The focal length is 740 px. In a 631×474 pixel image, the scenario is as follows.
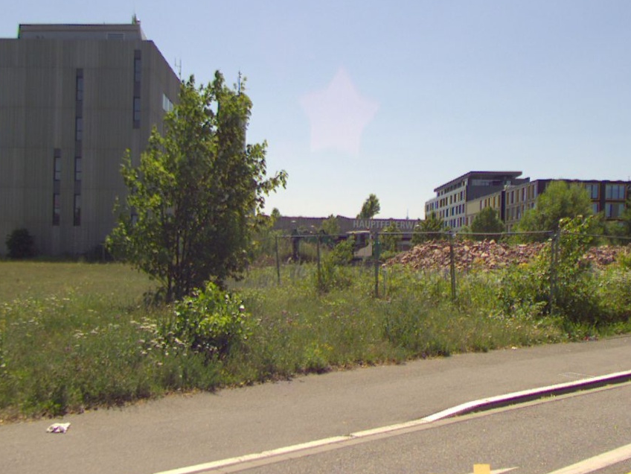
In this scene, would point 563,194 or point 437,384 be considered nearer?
point 437,384

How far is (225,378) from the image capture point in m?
8.23

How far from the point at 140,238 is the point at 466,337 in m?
7.77

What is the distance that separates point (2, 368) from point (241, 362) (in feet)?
8.49

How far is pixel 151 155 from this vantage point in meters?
16.1

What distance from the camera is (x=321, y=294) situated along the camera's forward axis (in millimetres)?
20464

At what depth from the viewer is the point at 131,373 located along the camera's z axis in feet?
25.0

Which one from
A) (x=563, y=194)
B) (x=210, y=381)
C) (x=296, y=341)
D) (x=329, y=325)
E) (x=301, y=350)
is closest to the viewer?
(x=210, y=381)

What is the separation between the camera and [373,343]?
10504mm

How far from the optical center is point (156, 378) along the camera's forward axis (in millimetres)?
7856

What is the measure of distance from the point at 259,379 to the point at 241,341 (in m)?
0.78

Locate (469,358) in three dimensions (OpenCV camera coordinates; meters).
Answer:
(2.20, 1.68, 10.66)

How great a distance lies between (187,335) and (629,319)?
37.0 ft

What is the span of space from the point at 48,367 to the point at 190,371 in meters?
1.52

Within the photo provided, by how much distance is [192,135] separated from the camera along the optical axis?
16380 millimetres

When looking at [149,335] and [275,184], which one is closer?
[149,335]

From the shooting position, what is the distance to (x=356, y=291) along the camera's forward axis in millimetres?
21825

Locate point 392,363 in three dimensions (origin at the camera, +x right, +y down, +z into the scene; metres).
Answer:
(1.04, 1.64, 10.03)

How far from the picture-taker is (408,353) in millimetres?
10490

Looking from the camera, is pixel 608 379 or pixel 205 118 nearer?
pixel 608 379

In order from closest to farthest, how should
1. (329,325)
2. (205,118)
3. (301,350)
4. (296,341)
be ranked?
(301,350)
(296,341)
(329,325)
(205,118)

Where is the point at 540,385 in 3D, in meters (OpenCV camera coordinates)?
(2.59, 1.66, 8.65)

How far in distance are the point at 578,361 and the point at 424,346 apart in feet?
7.08
